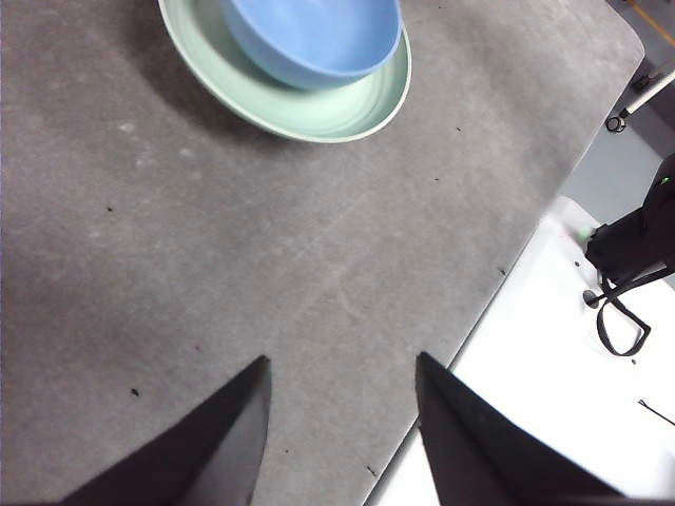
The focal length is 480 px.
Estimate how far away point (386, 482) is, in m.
0.321
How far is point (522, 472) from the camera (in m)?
0.071
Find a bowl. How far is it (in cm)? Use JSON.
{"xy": [314, 44], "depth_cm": 42.5}
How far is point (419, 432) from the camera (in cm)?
34.5
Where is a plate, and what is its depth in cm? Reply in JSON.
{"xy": [348, 113], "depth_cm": 43.8}
